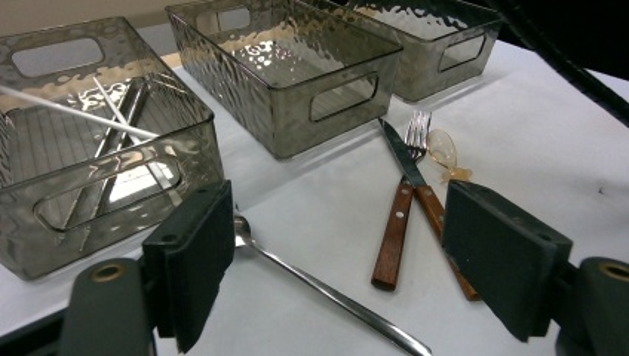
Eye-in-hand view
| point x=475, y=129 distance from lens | 13.8 inches. |
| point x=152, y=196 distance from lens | 9.0 inches. |
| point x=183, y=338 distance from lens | 2.7 inches. |
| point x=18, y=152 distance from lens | 12.1 inches. |
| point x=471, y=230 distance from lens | 3.4 inches. |
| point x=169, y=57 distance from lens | 18.8 inches. |
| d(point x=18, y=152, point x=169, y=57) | 9.5 inches. |
